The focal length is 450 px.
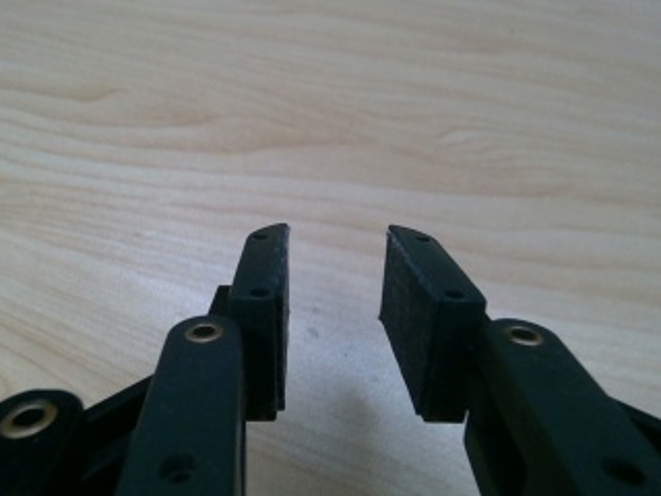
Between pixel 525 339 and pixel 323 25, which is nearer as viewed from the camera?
pixel 525 339

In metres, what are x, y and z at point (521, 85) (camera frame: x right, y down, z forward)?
(0.091, -0.077, 0.220)

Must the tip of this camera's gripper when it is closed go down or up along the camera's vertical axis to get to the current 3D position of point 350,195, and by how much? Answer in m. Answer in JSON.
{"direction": "up", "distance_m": 0.026}

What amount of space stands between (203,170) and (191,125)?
1.16 inches

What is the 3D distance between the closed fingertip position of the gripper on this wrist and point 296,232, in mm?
49

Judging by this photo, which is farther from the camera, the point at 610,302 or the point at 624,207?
the point at 624,207

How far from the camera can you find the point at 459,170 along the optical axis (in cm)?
18.2

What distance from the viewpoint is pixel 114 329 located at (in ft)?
0.433

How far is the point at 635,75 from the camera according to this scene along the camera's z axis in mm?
231

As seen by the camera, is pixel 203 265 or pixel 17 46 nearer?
pixel 203 265

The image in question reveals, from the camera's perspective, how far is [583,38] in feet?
0.820

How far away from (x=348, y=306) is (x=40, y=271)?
0.334 ft

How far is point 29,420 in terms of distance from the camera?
0.057 m

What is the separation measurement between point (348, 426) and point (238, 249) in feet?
0.222

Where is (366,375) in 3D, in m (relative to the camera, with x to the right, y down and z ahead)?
(0.010, 0.036, 0.130)

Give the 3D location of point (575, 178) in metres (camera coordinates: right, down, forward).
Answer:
(0.097, -0.027, 0.184)

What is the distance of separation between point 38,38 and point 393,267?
0.783 ft

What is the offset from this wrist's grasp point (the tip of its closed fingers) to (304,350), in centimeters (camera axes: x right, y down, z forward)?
(-0.9, 2.4, 2.0)

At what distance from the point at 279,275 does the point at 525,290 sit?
0.101m

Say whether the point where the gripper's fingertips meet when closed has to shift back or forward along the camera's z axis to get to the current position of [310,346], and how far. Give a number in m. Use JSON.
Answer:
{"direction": "forward", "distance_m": 0.021}

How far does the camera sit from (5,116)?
0.609 ft

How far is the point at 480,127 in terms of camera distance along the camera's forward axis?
0.199 m

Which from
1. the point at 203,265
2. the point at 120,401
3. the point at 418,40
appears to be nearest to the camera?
the point at 120,401

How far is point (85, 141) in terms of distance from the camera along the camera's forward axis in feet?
0.588

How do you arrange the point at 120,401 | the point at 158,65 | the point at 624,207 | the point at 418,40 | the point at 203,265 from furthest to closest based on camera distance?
1. the point at 418,40
2. the point at 158,65
3. the point at 624,207
4. the point at 203,265
5. the point at 120,401

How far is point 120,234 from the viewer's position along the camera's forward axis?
6.02 inches

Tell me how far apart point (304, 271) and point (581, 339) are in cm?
8.8
